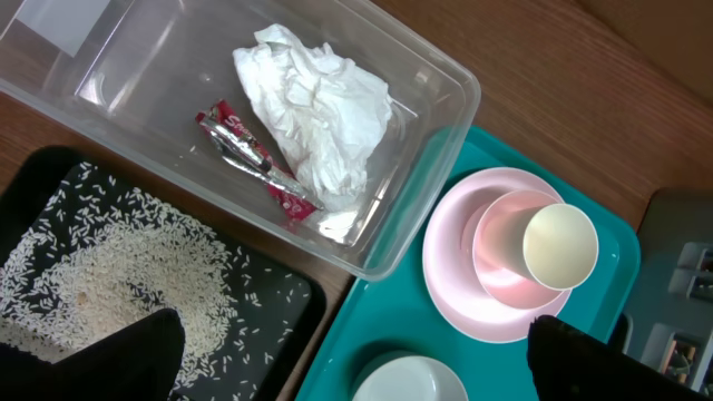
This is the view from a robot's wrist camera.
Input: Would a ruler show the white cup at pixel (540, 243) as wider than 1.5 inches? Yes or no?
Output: yes
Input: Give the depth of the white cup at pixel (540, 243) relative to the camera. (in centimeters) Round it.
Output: The white cup at pixel (540, 243) sits about 33 centimeters away.
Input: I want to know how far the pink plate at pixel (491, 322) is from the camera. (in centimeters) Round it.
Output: Depth: 39 centimeters.
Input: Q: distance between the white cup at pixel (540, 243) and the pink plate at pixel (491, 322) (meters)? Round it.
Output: Looks like 0.12 meters.
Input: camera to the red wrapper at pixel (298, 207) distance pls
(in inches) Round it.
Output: 14 inches.
